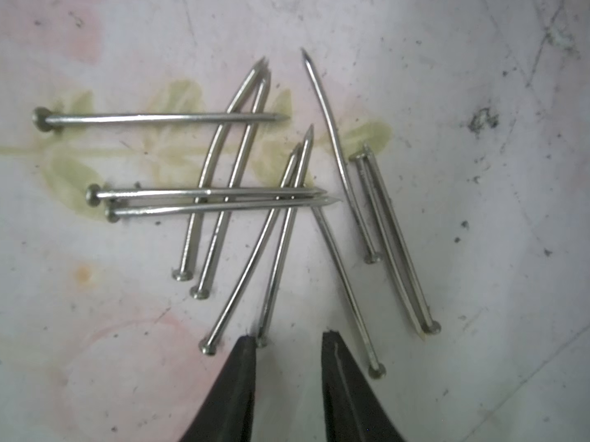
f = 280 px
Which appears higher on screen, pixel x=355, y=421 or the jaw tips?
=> The jaw tips.
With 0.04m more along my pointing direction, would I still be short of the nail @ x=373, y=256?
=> No.
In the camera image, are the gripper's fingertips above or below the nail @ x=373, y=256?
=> Below.
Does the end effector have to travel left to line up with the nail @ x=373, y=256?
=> No.
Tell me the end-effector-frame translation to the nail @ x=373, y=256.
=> Right by 0.032m, up by 0.021m and forward by 0.020m.
